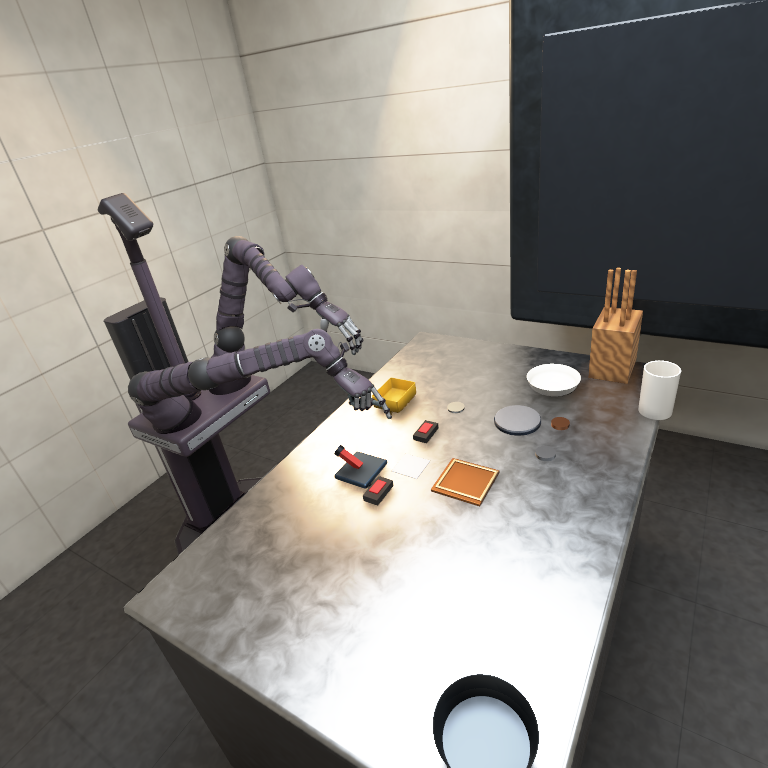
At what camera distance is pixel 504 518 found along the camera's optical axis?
134.8 centimetres

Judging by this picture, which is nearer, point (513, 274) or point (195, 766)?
point (195, 766)

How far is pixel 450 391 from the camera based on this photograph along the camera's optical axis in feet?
6.229

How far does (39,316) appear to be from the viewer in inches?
94.64

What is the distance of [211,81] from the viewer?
2.956m

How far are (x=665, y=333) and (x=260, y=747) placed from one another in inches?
74.90

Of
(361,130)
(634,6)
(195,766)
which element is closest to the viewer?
(634,6)

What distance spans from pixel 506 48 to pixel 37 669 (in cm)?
337.7

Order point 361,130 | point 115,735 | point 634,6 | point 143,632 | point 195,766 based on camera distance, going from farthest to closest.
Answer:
point 361,130 > point 143,632 > point 115,735 > point 195,766 > point 634,6

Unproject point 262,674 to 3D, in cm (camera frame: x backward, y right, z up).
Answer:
(-107.5, -25.4, -60.7)

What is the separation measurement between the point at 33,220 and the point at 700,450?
344.6cm

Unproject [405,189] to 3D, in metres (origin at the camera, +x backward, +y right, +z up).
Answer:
(-2.966, 0.124, 1.121)

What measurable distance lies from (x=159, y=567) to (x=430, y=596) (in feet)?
6.060

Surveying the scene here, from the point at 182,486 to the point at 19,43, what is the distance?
1.981m

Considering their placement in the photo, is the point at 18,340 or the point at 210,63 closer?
the point at 18,340

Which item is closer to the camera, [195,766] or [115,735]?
[195,766]

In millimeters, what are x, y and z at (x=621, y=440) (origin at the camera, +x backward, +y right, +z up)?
(-1546, 714, -170)

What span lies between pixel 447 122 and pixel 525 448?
1.888 metres

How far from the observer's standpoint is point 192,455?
2187 millimetres

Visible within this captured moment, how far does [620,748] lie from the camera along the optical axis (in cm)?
162.8

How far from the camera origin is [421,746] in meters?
0.922

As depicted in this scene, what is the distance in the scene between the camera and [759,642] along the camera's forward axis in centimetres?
184.7

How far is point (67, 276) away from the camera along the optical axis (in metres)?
2.478
